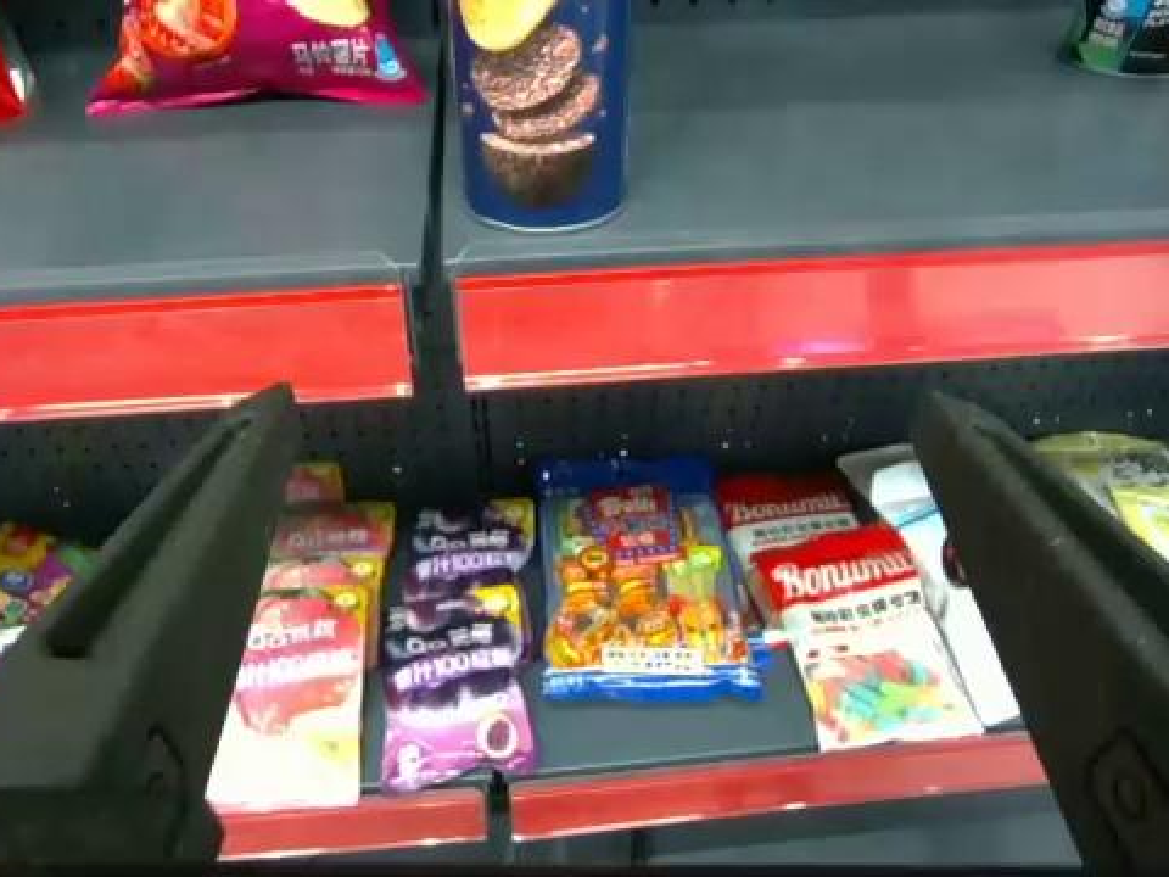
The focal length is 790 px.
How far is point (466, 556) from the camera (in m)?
0.686
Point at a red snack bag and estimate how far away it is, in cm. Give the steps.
Pixel: (208, 49)
Opposite edges: (120, 57), (400, 46)
Size in the image = sqrt((400 - 120)^2 + (57 - 46)^2) = 280 px
Physical size: about 13.9 cm
Distance = focal length * physical size / size in the image = 790 * 13.9 / 280 = 39.2 cm
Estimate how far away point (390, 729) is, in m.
0.576
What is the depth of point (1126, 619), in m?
0.082
